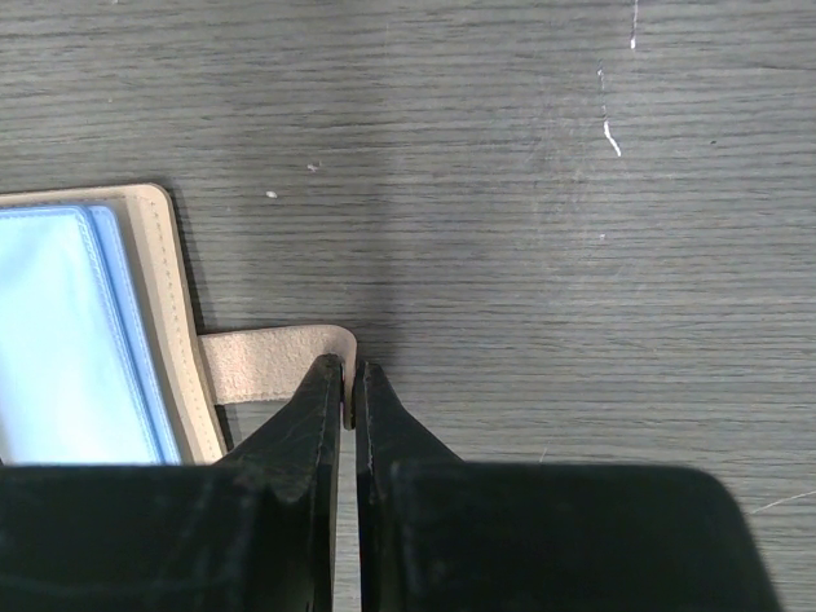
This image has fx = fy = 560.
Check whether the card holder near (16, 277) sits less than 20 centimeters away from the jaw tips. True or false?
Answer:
True
